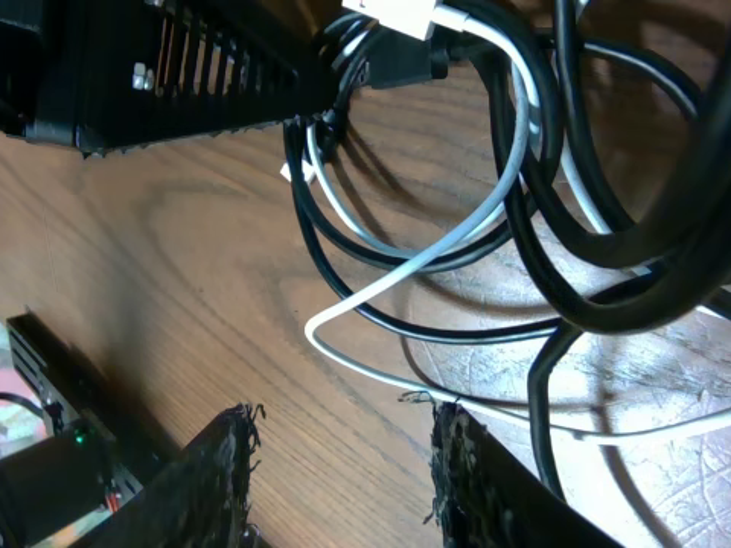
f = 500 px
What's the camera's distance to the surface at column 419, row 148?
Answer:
6.3 in
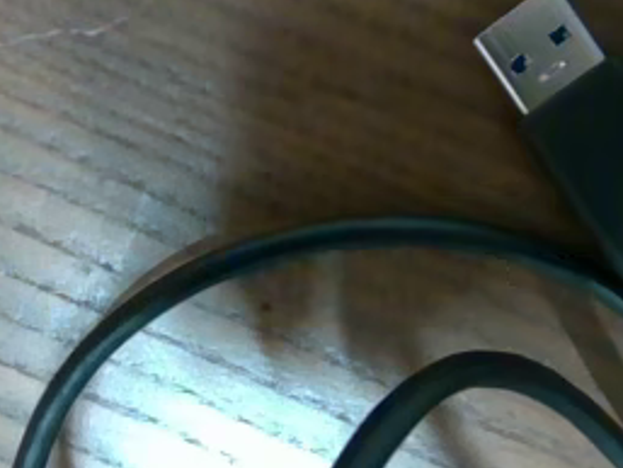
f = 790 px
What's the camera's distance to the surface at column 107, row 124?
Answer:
4.5 in
